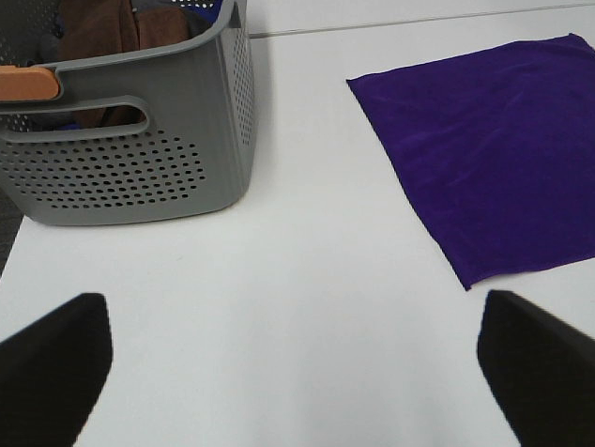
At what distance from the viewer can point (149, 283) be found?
0.412 meters

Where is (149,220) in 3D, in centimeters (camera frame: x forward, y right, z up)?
(44.0, -14.0, 0.3)

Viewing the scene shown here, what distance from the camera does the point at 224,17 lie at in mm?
332

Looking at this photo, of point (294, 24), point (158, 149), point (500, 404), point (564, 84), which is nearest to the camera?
point (500, 404)

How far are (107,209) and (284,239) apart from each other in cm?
16.4

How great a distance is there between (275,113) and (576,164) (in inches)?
12.65

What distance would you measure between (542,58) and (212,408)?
0.541 metres

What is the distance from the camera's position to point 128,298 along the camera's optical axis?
15.92 inches

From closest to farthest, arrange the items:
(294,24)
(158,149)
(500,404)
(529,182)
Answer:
(500,404)
(158,149)
(529,182)
(294,24)

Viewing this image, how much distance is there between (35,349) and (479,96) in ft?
1.782

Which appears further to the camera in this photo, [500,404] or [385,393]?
[385,393]

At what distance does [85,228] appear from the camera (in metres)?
0.455

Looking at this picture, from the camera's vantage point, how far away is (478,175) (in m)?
0.459

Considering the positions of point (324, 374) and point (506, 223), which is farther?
point (506, 223)

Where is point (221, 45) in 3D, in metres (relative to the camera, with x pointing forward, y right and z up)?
(0.332, -0.055, 0.129)

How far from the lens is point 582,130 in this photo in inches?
19.18

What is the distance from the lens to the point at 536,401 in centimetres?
10.0

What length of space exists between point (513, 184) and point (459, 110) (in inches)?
4.67

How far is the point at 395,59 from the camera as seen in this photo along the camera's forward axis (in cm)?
59.2

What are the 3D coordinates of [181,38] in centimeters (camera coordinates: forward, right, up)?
(42.1, -10.7, 17.0)

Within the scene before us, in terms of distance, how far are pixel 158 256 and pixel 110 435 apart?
0.150 m

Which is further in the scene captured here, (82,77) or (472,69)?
(472,69)

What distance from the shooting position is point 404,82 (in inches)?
22.06
